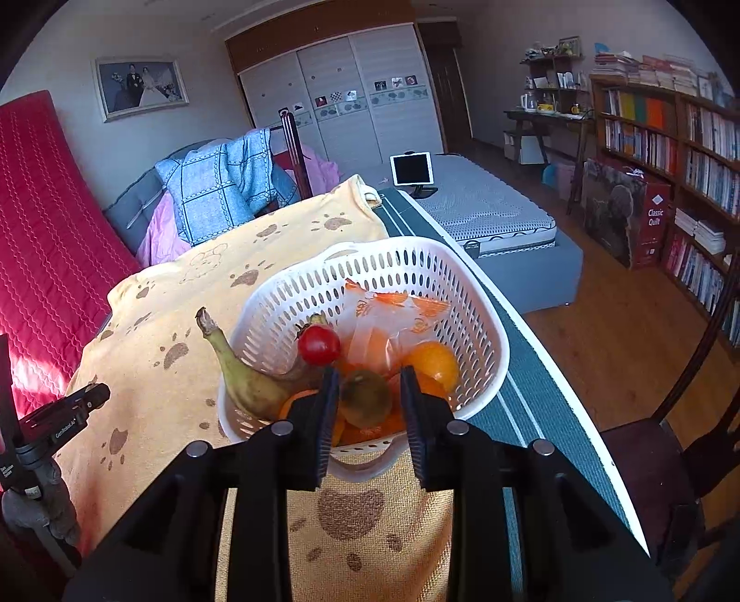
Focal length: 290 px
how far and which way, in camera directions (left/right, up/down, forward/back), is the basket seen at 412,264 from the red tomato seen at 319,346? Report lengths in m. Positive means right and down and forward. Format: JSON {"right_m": 0.07, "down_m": -0.06, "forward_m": 0.04}
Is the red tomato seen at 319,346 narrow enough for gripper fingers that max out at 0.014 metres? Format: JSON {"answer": false}
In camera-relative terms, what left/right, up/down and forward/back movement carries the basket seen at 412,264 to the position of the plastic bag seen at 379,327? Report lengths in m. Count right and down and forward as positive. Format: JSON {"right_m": -0.03, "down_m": 0.05, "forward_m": -0.05}
